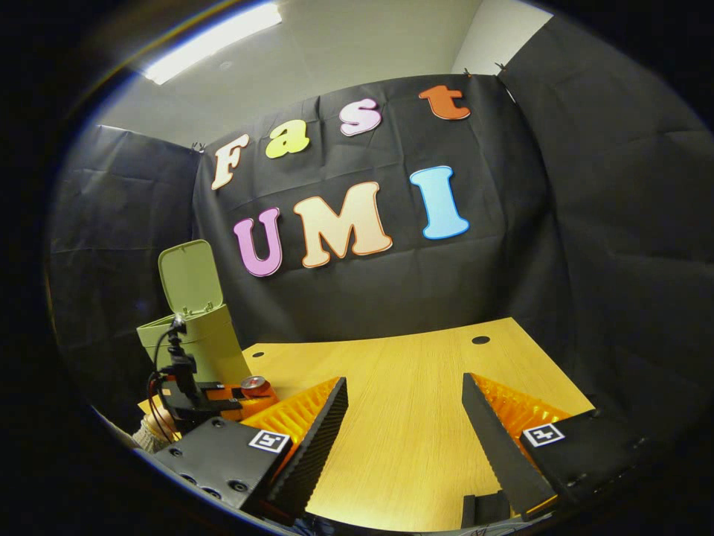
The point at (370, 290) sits 87.9 centimetres from the camera.
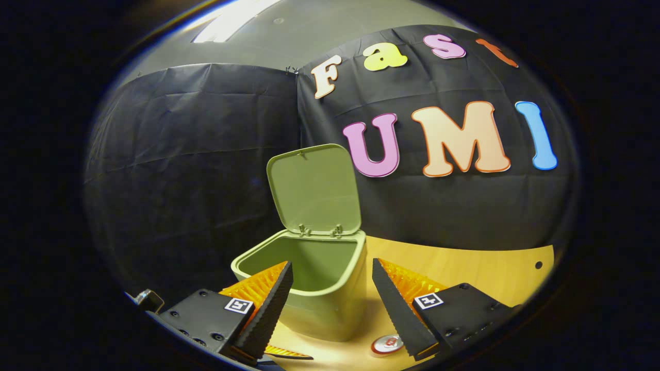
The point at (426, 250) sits 60.4 centimetres from the camera.
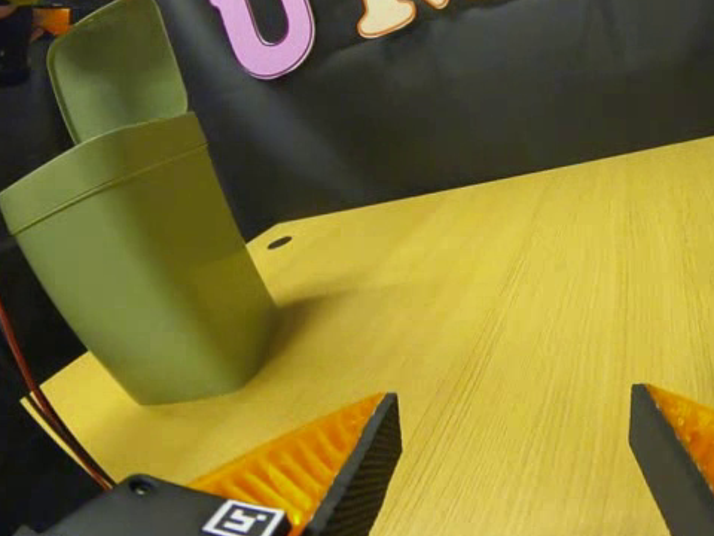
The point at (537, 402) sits 28.5 centimetres from the camera.
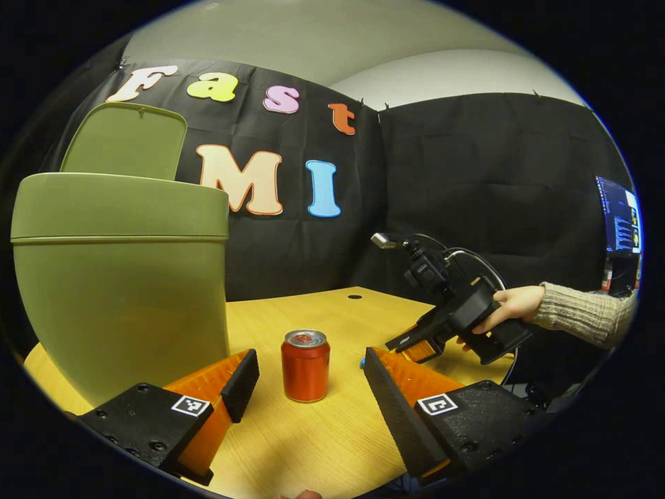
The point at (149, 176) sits 20.5 centimetres from the camera.
